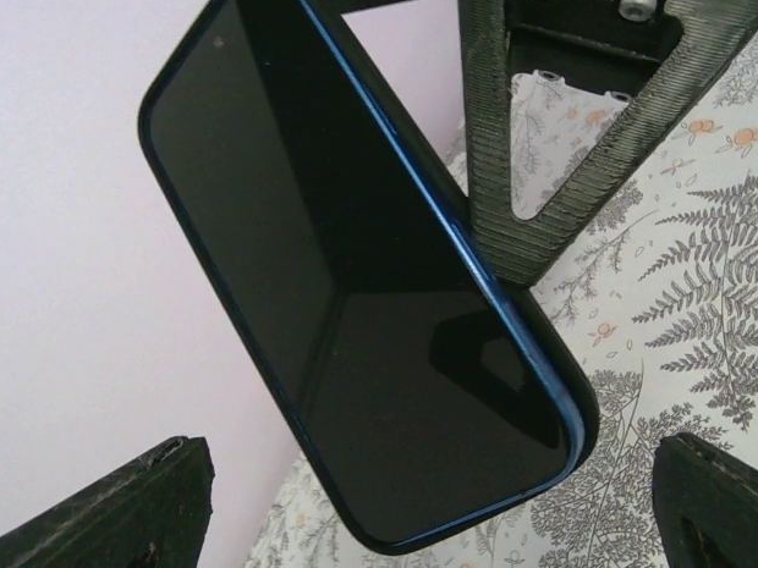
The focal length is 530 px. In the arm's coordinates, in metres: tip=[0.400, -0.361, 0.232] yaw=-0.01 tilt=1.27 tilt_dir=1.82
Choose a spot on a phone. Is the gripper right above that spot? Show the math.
Phone: pixel (427, 381)
Spot straight below the gripper: (531, 512)
Offset right in the image ~ -0.011 m
Offset up in the image ~ 0.026 m
Image right, in the arm's axes = (cos(yaw), sin(yaw)) = (cos(-0.01), sin(-0.01)) = (1.000, -0.010)
Image up, in the arm's axes = (-sin(yaw), cos(yaw)) = (0.010, 1.000)
Move = offset right * image right + offset up * image up = -0.011 * (1.000, -0.010) + 0.026 * (0.010, 1.000) = (-0.011, 0.026) m
New position = tip + move = (0.400, -0.361) + (-0.011, 0.026) = (0.389, -0.335) m
Length of the move = sqrt((-0.011)**2 + 0.026**2) = 0.028 m
Lined up (within 0.02 m)? 0.028 >= 0.02, so no
